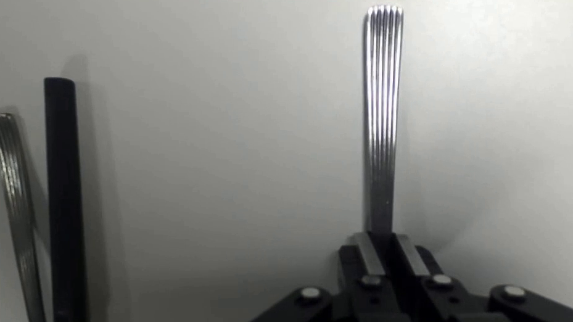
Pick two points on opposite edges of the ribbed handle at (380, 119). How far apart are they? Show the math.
Physical span ~ 1.3 cm
Edges: (363, 119), (397, 120)
Apparent span = sqrt((397 - 363)**2 + (120 - 119)**2) = 34 px
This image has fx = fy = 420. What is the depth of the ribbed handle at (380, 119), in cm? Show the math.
Depth = focal length * physical span / apparent span = 420 * 1.3 / 34 = 16.1 cm
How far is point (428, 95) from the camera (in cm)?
15.9
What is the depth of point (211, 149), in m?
0.17
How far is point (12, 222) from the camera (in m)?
0.19
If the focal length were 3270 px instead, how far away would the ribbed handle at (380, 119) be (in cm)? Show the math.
Depth = focal length * physical span / apparent span = 3270 * 1.3 / 34 = 125.0 cm
